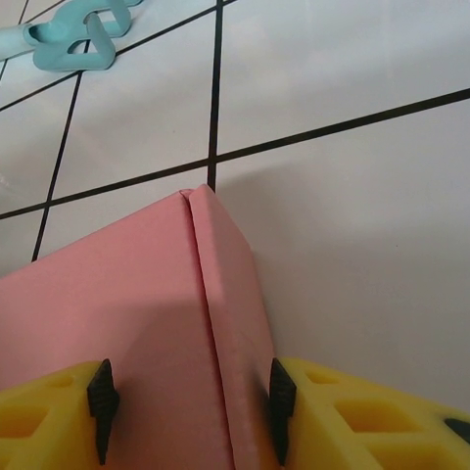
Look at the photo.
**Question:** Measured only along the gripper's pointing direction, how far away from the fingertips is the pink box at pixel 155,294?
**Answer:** 0.015 m more.

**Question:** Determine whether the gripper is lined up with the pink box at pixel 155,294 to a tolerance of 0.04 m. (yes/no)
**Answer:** Yes.

